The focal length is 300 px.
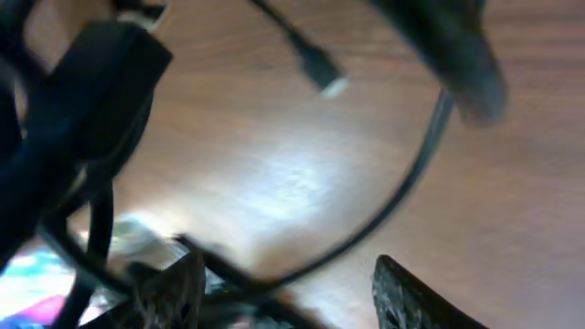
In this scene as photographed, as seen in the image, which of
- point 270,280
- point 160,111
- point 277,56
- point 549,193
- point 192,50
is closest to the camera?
point 549,193

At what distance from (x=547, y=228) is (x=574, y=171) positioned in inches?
1.55

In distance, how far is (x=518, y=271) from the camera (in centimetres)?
19.7

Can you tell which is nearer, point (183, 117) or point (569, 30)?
point (569, 30)

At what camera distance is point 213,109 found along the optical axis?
376mm

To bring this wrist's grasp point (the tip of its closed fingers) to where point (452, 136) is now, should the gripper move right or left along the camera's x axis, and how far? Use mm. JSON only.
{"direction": "right", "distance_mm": 109}

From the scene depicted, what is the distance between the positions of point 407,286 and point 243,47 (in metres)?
0.285

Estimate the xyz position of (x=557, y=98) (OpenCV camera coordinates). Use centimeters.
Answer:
(14.2, -3.4, 15.6)

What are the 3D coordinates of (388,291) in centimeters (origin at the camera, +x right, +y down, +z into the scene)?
(2.6, 3.4, 7.9)

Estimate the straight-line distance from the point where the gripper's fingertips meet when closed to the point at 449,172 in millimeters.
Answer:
160

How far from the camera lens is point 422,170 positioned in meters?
0.218

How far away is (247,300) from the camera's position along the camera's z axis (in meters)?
0.437

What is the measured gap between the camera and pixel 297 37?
0.253 metres

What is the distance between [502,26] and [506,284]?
0.556 ft

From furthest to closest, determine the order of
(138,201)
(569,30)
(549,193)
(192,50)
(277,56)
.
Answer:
(138,201) > (192,50) > (277,56) > (549,193) > (569,30)

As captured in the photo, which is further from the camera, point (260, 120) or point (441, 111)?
point (260, 120)

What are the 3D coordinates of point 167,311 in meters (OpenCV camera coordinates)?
(-0.029, 0.035, 0.069)

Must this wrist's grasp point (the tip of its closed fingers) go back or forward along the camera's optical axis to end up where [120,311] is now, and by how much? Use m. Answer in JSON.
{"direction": "back", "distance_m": 0.036}

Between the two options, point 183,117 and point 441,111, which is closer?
point 441,111

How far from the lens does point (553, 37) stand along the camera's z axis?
0.149 m

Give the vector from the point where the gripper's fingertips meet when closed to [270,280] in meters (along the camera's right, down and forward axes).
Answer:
(-0.028, 0.132, 0.329)

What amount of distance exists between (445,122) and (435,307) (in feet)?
0.541

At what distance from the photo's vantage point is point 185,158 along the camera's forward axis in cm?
47.4

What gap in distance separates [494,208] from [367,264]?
0.129m

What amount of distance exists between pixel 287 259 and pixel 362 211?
0.149m

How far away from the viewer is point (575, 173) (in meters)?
0.161

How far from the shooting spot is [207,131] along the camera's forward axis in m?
0.401
